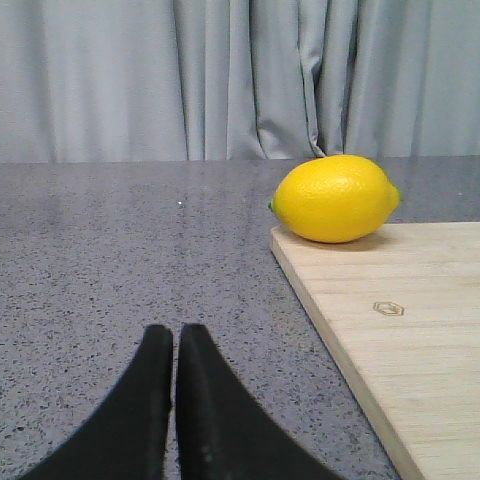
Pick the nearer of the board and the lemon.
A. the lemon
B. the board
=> B
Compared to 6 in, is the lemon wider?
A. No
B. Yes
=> A
